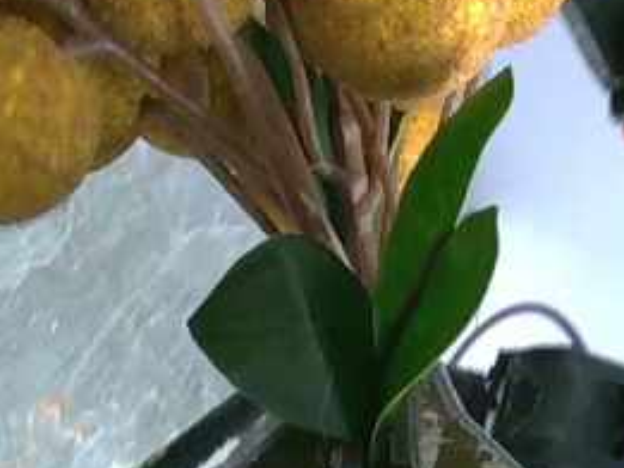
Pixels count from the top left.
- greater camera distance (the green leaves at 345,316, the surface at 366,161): The surface at 366,161
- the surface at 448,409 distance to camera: 11.0 cm
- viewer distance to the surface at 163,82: 11.5 cm
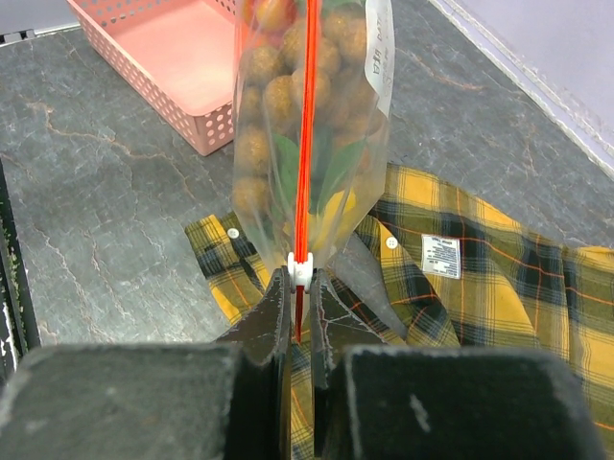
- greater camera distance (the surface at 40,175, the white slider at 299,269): The surface at 40,175
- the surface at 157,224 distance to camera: 41.1 cm
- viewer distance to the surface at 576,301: 41.1 cm
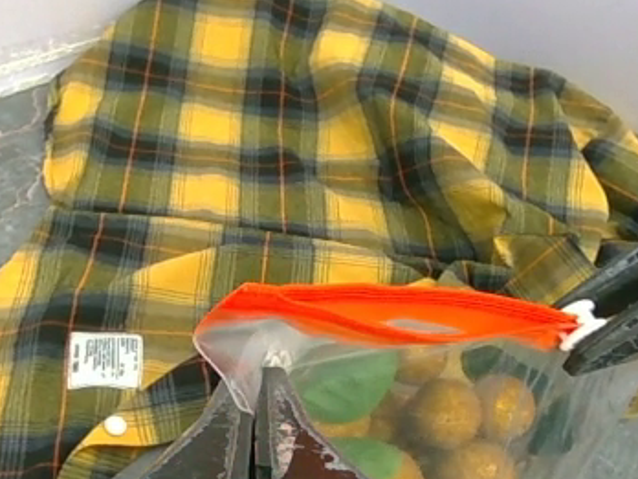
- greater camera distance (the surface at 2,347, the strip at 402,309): The surface at 2,347
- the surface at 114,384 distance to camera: 44.3 cm
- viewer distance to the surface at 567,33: 79.0 cm
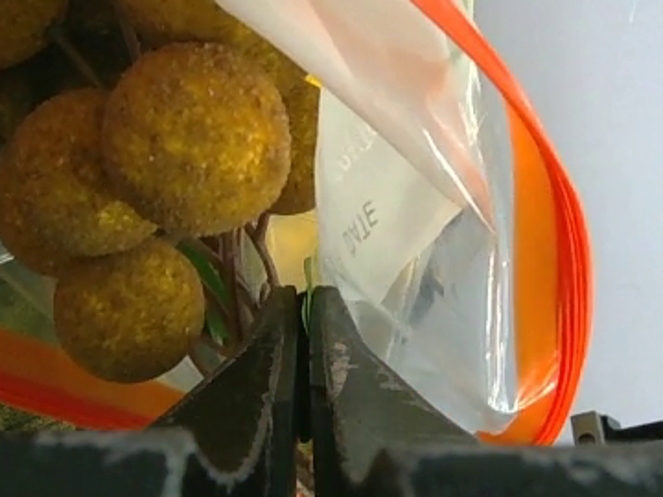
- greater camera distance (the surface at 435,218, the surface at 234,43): The surface at 435,218
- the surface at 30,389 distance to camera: 14.4 cm
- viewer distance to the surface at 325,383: 9.6 cm
